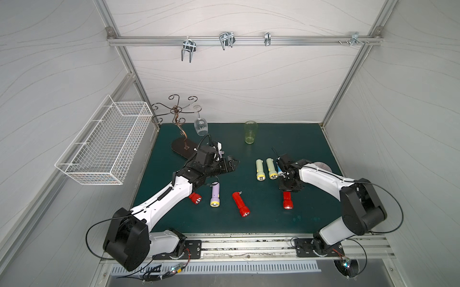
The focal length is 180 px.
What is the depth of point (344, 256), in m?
0.736
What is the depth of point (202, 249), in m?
0.762
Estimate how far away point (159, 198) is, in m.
0.476
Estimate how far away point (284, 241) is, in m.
0.788
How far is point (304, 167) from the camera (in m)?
0.638
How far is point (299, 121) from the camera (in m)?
1.224
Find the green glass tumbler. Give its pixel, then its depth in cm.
(250, 127), 107.0 cm
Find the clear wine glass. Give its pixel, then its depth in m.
(201, 124), 0.915 m
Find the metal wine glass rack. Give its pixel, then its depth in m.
(175, 110), 0.859 m
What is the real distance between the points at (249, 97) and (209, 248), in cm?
85.1
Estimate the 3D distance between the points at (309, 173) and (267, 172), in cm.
39.8
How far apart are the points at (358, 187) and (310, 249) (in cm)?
40.8
